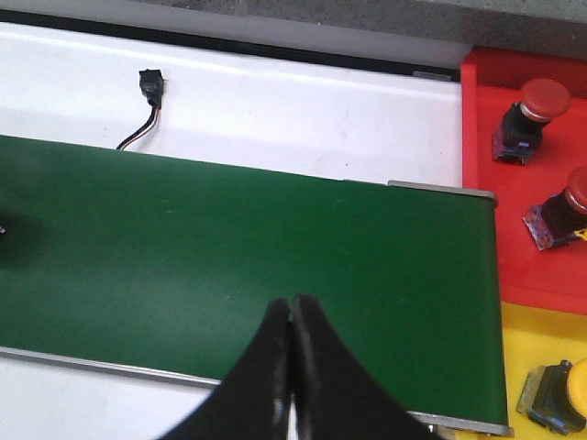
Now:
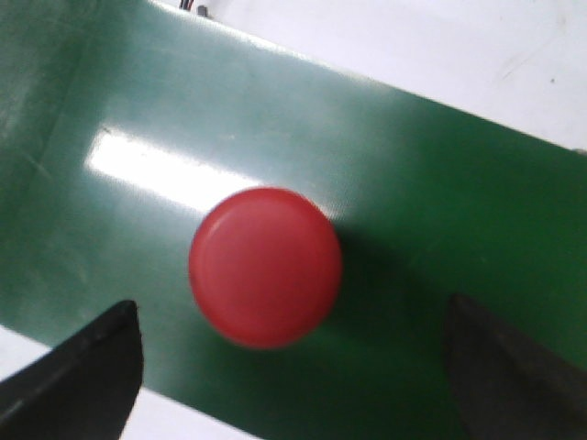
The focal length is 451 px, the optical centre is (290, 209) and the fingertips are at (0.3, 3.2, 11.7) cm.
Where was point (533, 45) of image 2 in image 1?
[331, 148]
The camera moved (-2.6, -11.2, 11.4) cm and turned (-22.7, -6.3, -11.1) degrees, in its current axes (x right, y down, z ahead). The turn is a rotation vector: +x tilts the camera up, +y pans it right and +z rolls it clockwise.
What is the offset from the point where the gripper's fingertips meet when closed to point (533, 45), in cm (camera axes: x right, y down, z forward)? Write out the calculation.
Match in image 1: (331, 148)
Lens distortion: small
Corrected for the turn = (331, 148) rotated by (22.7, 6.3, 11.1) degrees = (424, -41)
Disparity in x = 424 - 533 = -109 px
Pixels from centre = 424 - 290 = 134 px
Depth = (focal length × move right - pixels from centre × move ahead) / disparity = (451 × (-2.6) - 134 × 11.4) / (-109) = (-1172.6 - 1527.6) / (-109) = -2700.2 / (-109) = 24.8 cm
Right of the camera ≈ 13.2 cm
Down from the camera ≈ -8.9 cm
Offset = (right, down, depth) - fingertips = (13.2, -8.9, 24.8) - (0.3, 3.2, 11.7) = (12.9, -12.1, 13.1) cm
Would closing now pinch that exact spot? no
